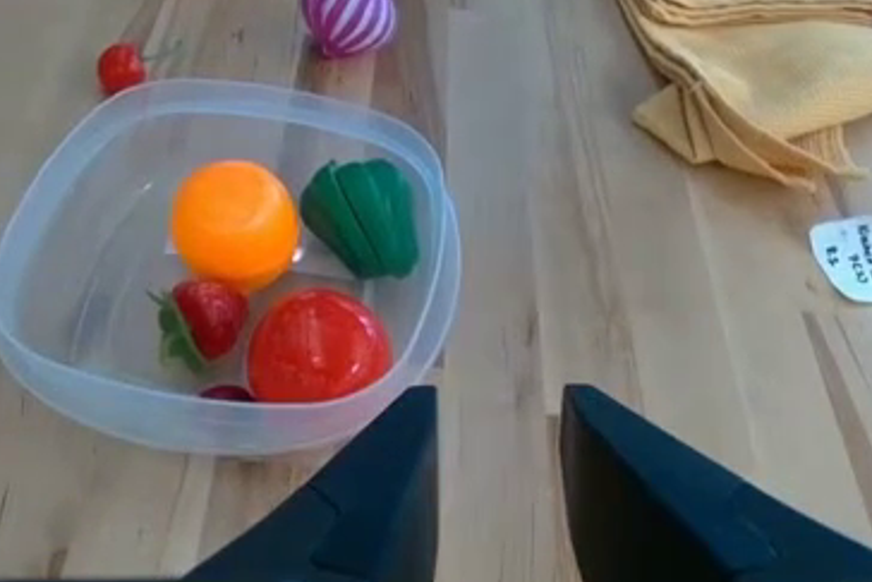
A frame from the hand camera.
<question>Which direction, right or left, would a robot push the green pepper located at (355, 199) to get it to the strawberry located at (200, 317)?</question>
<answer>left</answer>
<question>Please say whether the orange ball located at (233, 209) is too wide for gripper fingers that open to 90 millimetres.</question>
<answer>no</answer>
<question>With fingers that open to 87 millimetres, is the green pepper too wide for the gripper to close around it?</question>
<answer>no</answer>
